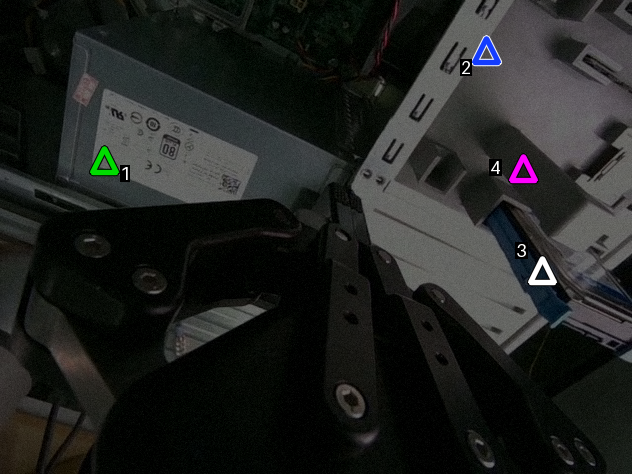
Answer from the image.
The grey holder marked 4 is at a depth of 0.289 meters.
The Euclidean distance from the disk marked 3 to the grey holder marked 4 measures 0.077 meters.
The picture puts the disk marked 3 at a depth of 0.268 meters.
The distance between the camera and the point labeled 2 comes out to 0.302 meters.
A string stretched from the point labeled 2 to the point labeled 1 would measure 0.284 meters.
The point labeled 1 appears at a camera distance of 0.201 meters.
